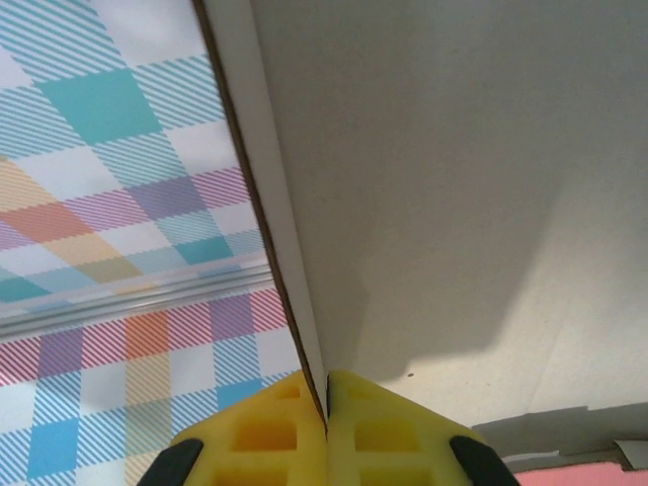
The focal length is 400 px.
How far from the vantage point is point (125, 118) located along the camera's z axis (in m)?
0.430

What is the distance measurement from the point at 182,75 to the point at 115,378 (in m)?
0.628

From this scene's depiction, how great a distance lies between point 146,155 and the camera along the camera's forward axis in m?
0.485

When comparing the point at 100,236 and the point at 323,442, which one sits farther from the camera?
the point at 100,236

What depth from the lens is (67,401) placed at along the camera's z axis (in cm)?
75.6

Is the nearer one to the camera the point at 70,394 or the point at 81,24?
the point at 81,24

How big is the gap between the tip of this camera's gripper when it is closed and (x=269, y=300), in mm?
748

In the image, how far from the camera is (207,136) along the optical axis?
476 millimetres

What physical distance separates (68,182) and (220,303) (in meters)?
0.402

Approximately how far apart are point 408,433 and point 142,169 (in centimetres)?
51.5

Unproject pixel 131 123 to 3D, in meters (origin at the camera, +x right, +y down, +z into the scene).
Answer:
(-0.208, -0.134, 0.436)

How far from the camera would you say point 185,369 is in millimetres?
773

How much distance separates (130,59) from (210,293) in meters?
0.536

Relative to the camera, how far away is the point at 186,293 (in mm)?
823

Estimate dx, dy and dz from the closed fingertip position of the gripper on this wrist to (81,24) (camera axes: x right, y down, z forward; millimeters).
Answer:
(-203, -222, 242)

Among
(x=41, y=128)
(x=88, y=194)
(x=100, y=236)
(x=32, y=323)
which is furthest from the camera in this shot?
(x=32, y=323)

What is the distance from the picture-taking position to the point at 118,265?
71.0 centimetres

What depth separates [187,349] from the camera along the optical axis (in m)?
0.789

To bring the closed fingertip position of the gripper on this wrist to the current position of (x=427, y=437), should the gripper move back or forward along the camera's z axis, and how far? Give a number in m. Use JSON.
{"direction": "back", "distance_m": 0.030}

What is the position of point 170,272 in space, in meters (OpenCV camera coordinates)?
(-0.291, 0.056, 0.777)

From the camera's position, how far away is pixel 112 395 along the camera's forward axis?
2.484ft

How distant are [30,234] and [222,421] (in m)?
0.652

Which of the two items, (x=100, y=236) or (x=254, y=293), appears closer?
(x=100, y=236)

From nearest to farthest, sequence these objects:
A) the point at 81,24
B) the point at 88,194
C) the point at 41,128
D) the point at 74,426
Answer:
1. the point at 81,24
2. the point at 41,128
3. the point at 88,194
4. the point at 74,426

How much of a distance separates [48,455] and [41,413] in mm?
78

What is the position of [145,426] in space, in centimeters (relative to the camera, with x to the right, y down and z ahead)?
(-32.2, 33.7, 73.0)

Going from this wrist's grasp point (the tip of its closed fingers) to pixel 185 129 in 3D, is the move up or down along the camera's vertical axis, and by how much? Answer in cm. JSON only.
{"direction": "up", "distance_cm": 16.9}
